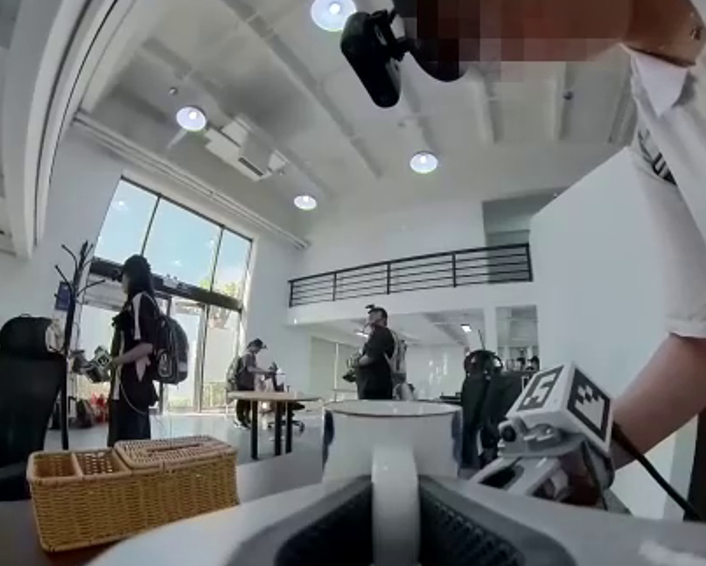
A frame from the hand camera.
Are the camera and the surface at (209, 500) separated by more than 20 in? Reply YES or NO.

NO.

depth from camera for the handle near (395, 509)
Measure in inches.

Looks like 2.9 in.

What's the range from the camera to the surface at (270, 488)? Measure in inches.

Looks like 15.3 in.

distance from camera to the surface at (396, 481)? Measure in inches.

Roughly 3.2 in from the viewpoint.

